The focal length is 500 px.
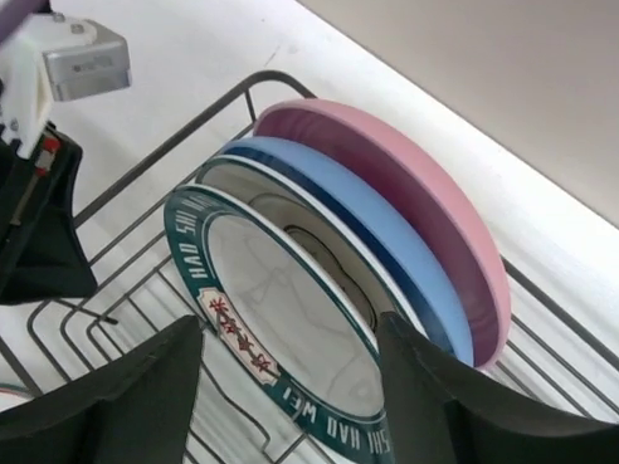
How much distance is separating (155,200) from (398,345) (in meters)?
0.357

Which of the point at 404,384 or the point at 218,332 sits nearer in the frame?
the point at 404,384

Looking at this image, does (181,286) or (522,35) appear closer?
(522,35)

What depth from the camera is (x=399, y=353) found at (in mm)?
112

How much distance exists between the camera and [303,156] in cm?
22.1

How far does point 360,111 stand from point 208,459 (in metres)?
0.277

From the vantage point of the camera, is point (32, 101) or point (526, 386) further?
point (526, 386)

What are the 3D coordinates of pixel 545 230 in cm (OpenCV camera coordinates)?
(20.0, -0.1, 42.1)

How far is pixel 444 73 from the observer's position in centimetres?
43.3

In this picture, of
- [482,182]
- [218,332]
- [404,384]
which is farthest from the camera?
[482,182]

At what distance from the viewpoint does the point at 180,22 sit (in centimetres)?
49.6

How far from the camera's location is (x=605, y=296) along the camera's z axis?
402mm

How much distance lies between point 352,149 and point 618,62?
206 mm

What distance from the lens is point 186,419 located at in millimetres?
125

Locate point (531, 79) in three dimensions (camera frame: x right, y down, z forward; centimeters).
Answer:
(16.4, -11.2, 37.2)

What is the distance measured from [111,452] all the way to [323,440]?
0.931 ft

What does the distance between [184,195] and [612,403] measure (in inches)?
13.77

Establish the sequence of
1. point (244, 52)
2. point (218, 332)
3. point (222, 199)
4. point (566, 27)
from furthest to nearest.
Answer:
point (244, 52), point (218, 332), point (566, 27), point (222, 199)

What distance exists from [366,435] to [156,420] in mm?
230

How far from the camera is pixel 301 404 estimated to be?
1.149 ft

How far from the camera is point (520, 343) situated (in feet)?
1.282

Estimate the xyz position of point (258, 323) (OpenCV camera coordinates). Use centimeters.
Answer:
(-3.6, 6.5, 34.6)

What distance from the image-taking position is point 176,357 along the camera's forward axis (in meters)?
0.116
